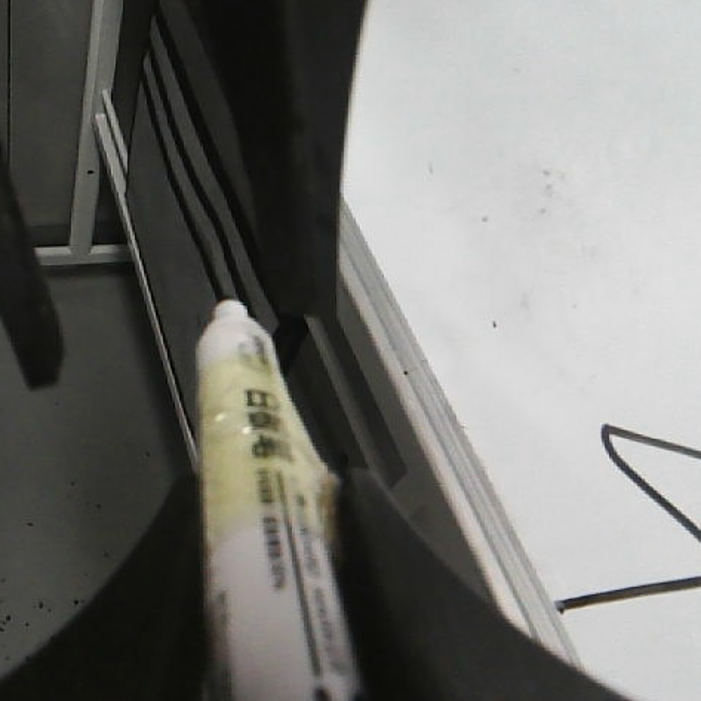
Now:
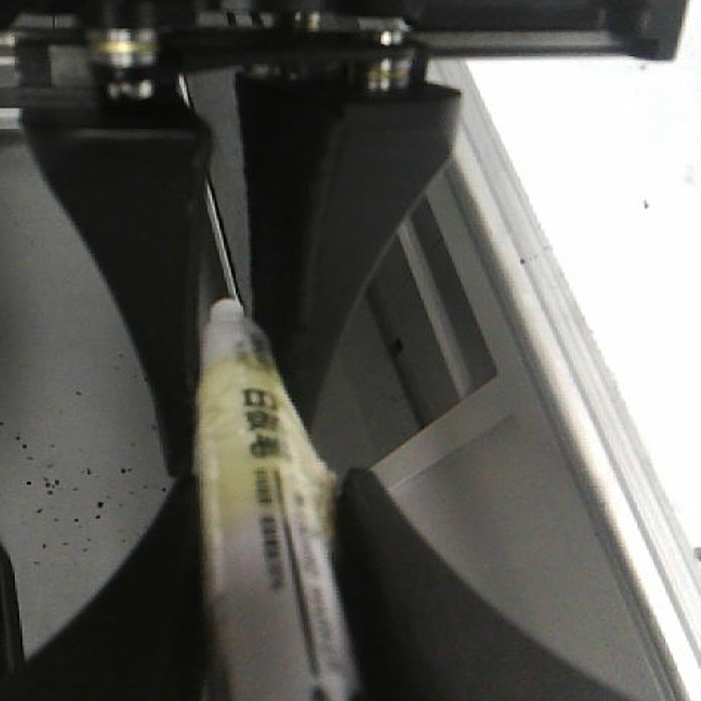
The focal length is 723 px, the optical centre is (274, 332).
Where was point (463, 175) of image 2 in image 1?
[356, 306]
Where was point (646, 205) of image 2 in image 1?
[495, 324]
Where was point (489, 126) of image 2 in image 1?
[374, 267]
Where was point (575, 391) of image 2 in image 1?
[453, 477]
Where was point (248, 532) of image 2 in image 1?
moved
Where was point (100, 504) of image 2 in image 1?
hidden
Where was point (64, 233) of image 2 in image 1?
[16, 364]
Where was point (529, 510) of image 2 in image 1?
hidden
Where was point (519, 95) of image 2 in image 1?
[395, 242]
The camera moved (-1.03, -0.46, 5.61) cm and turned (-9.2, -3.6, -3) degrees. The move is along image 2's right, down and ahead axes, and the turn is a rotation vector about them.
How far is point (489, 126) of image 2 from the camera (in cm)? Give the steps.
Match in image 1: (374, 267)
Lens distortion: small
Corrected for the turn = (374, 267) rotated by (9.2, 3.6, 3) degrees = (431, 153)
Parallax in x = 431 - 489 = -58 px
Pixels from centre = 431 - 274 = 157 px
Depth = (focal length * move right - pixels from centre * move ahead) / parallax = (723 * (-1.03) - 157 * 5.61) / (-58) = (-744.69 - 880.77) / (-58) = -1625.46 / (-58) = 28.0 cm
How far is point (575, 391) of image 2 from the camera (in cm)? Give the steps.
Match in image 1: (453, 477)
Lens distortion: small
Corrected for the turn = (453, 477) rotated by (9.2, 3.6, 3) degrees = (493, 371)
Parallax in x = 493 - 575 = -82 px
Pixels from centre = 493 - 274 = 219 px
Depth = (focal length * move right - pixels from centre * move ahead) / parallax = (723 * (-1.03) - 219 * 5.61) / (-82) = (-744.69 - 1228.59) / (-82) = -1973.28 / (-82) = 24.1 cm
